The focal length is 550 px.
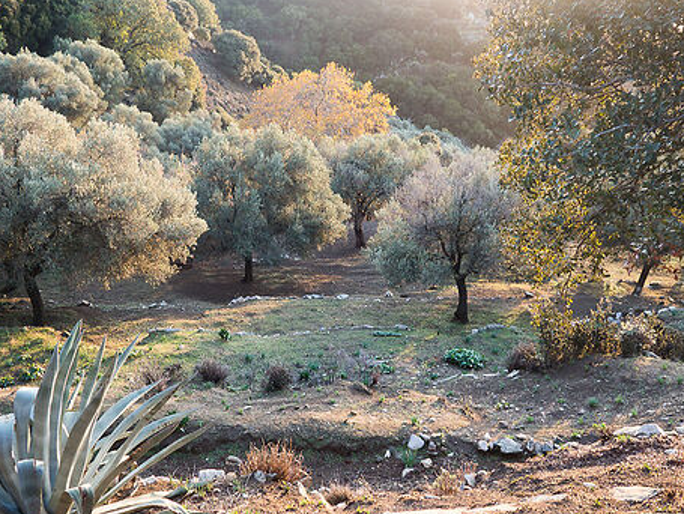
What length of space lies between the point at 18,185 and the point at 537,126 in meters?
15.2

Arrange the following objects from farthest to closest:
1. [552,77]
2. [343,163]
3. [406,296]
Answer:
[343,163] → [406,296] → [552,77]

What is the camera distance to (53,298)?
2159 centimetres

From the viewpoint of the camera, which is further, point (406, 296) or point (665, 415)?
point (406, 296)

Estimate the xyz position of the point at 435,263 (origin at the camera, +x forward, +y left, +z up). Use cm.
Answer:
(2020, -336, -28)

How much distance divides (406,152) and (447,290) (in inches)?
605

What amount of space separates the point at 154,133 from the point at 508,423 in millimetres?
33575

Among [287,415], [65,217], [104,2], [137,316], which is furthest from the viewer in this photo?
[104,2]

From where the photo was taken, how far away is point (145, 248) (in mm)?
17453

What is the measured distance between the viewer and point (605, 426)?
8.50 m

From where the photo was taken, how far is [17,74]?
35697 mm

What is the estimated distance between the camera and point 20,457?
12.9ft

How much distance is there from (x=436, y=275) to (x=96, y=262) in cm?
1146

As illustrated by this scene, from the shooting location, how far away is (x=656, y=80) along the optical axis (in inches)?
183

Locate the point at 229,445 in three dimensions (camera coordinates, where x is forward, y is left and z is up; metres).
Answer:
(7.91, 1.66, -2.78)

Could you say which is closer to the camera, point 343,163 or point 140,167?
point 140,167

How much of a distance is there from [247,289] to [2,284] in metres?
9.87

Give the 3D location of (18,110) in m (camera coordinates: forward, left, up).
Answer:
(17.98, 10.48, 4.72)

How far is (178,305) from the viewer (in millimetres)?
21407

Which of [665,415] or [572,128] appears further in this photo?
[665,415]

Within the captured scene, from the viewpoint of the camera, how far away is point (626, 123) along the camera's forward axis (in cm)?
460

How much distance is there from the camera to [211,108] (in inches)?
2302

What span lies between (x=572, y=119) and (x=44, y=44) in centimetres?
5819
